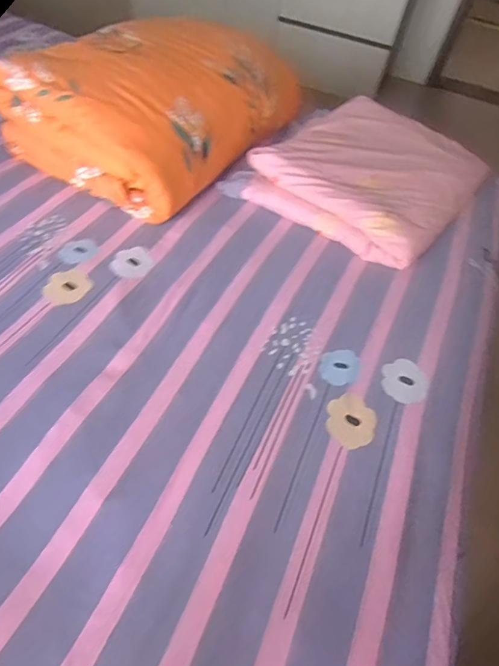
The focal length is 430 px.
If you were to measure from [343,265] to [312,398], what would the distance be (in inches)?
13.63

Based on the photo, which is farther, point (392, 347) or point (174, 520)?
point (392, 347)

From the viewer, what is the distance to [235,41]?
3.568ft

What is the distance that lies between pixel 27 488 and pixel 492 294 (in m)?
0.975

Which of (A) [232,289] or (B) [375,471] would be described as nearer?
(B) [375,471]

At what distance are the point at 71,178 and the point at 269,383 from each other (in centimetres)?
65.7

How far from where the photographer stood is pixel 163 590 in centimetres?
52.7

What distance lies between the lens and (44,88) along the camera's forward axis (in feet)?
2.765

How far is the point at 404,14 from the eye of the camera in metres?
2.250

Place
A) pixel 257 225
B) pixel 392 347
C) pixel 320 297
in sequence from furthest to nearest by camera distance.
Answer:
pixel 257 225 > pixel 320 297 > pixel 392 347

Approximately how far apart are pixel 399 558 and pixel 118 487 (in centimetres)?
38.9

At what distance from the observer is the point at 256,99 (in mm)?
1029

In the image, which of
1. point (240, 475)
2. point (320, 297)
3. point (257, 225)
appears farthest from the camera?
point (257, 225)

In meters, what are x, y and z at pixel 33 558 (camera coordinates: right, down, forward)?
(-0.270, 0.281, 0.541)

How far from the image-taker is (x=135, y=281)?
2.679ft

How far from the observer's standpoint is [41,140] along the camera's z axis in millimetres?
935

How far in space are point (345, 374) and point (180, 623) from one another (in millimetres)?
424

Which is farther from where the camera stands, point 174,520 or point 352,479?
point 352,479

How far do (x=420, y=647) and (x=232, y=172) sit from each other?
0.933 metres

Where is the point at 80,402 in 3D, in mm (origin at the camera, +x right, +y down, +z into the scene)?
(-258, 106, 656)

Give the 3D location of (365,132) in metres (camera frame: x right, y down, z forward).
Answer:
(0.296, -0.511, 1.093)

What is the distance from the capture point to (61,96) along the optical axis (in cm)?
83.8

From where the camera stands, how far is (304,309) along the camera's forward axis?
2.726 ft
